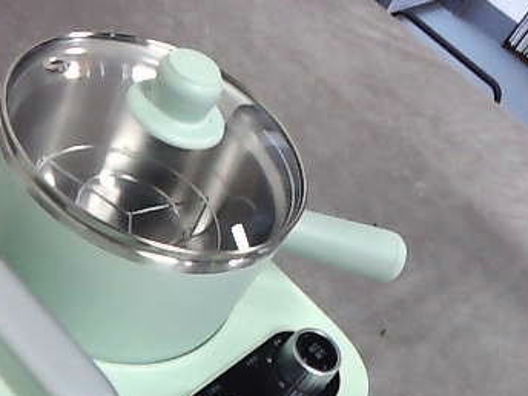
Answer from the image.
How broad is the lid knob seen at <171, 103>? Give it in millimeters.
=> About 41 millimeters.
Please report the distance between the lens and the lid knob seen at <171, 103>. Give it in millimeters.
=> Depth: 314 millimeters.
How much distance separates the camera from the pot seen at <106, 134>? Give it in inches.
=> The depth is 14.0 inches.
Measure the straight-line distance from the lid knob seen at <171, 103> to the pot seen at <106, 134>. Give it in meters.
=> Somewhere around 0.055 meters.
